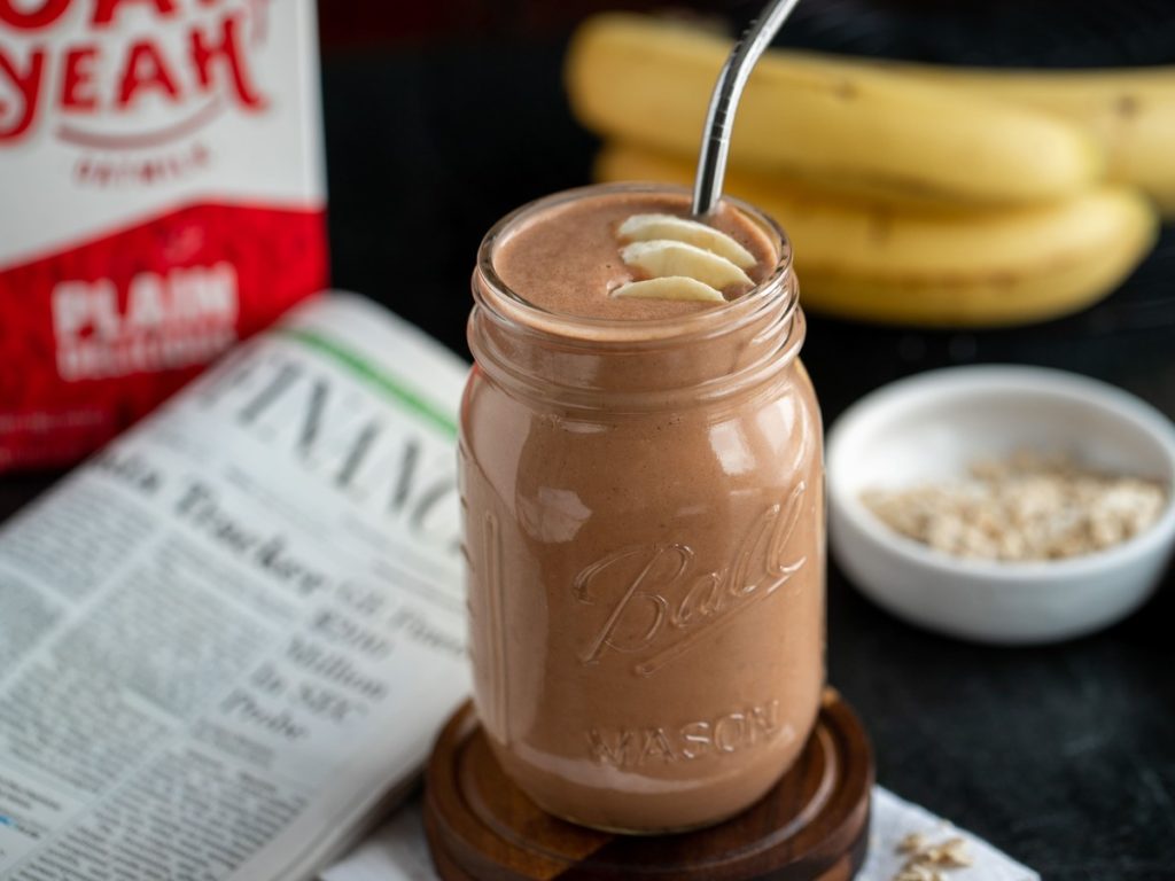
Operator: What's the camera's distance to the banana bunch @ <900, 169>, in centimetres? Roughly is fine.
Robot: The camera is 75 centimetres from the banana bunch @ <900, 169>.
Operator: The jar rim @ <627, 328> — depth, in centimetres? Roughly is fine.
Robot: 49 centimetres or so.
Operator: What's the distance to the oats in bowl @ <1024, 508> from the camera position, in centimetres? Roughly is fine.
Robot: Estimated at 66 centimetres.
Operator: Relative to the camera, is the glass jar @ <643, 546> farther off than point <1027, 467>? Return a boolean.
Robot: False
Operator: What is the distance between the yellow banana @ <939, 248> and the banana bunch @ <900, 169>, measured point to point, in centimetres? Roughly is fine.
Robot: Approximately 3 centimetres.
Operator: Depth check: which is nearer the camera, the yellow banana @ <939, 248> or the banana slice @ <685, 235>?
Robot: The banana slice is nearer the lens.
